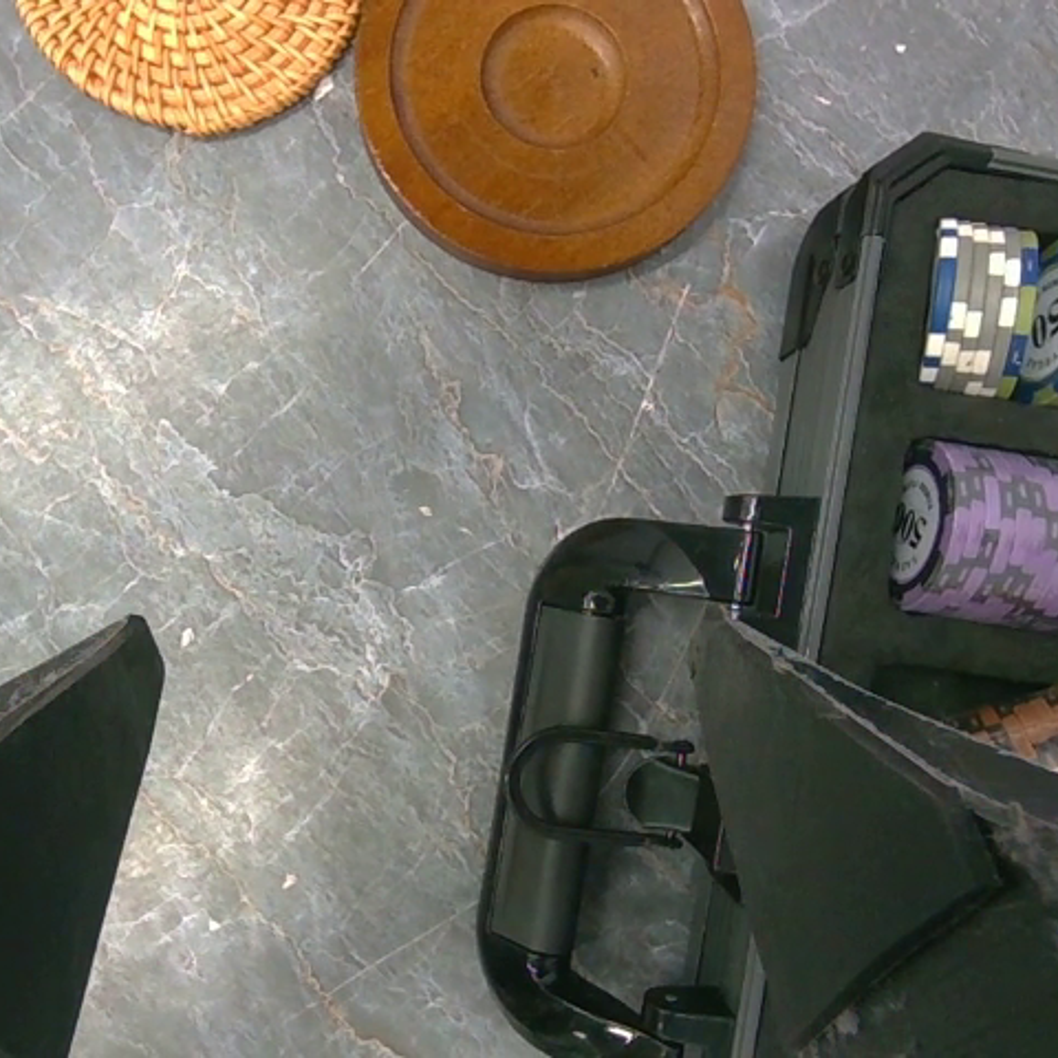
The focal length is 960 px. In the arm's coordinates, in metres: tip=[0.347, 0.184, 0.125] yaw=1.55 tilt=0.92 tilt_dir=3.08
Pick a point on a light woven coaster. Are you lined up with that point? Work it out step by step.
Light woven coaster: pixel (195, 65)
Spot straight below the gripper: (406, 606)
Error right in the picture ≈ -0.058 m
Error up in the picture ≈ 0.149 m
Picture right, in the arm's axes = (cos(yaw), sin(yaw)) = (cos(1.55), sin(1.55)) = (0.021, 1.000)
Picture up, in the arm's axes = (-sin(yaw), cos(yaw)) = (-1.000, 0.021)
Move = error right × picture right + error up × picture up = -0.058 × (0.021, 1.000) + 0.149 × (-1.000, 0.021) = (-0.150, -0.055) m
Goal = tip + move = (0.347, 0.184) + (-0.150, -0.055) = (0.197, 0.129) m
Length of the move = √((-0.150)² + (-0.055)²) = 0.160 m
Lined up (within 0.02 m)? 0.160 ≥ 0.02, so no
